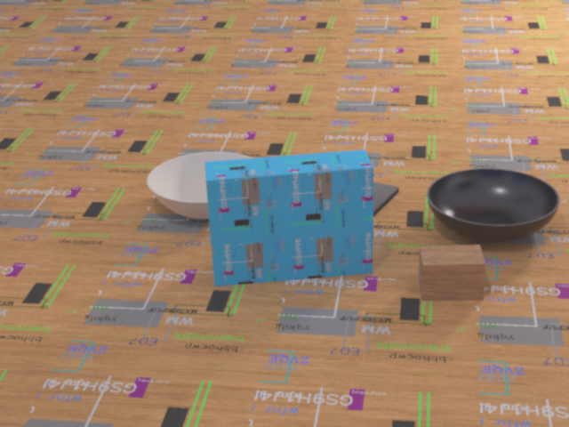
Am I right that pixel 239,8 is closer to the camera than the bowl at 492,204, or not? Write 1 for yes and 0 for no.

0

Determine whether the block at 452,272 is located at a distance greater than 2 m from the camera. Write 1 for yes and 0 for no.

0

What's the depth to pixel 496,342?

The z-distance from the camera to pixel 496,342 is 1.22 m.

how far away is the box at 291,217 from the camera in this shot

The box at 291,217 appears at a camera distance of 1.33 m.

